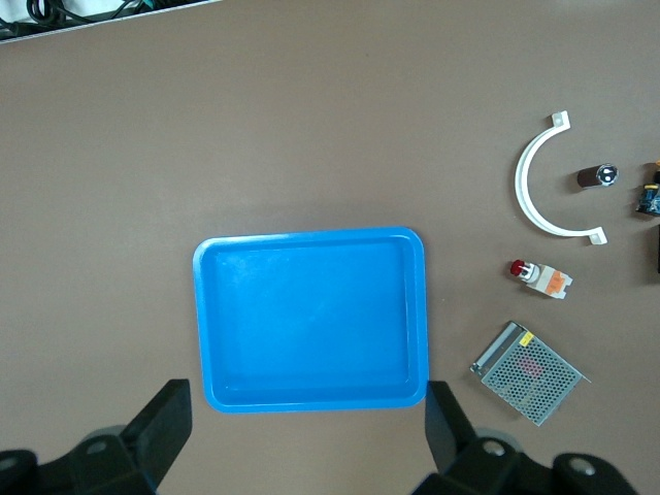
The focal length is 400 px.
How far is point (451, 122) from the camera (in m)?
0.583
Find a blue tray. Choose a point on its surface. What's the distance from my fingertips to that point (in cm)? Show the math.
Where the fingertips would meet: pixel (308, 403), depth: about 16.4 cm
Blue tray: pixel (312, 317), depth: about 60.6 cm
Forward = object depth - fingertip depth = 60.6 - 16.4 = 44.2 cm
Right of the fingertips: about -2.0 cm
Down from the fingertips: about 3.6 cm
Straight-line distance = sqrt(forward^2 + right^2 + down^2) = sqrt(44.2^2 + (-2.0)^2 + 3.6^2) = 44.4 cm
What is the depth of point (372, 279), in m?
0.599
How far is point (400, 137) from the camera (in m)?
0.587
